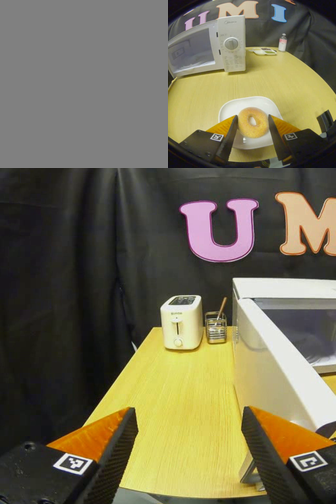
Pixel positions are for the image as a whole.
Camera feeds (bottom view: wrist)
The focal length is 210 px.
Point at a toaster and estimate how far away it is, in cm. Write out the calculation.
Location: (180, 322)
Endpoints: (161, 324), (201, 322)
Span in the image = sqrt((201 - 161)^2 + (324 - 322)^2) = 40 px
Real span: about 12.8 cm
Distance = focal length * real span / span in the image = 210 * 12.8 / 40 = 67.2 cm
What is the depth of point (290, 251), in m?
0.72
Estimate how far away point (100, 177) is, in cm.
62.2
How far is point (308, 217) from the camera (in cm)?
63.7
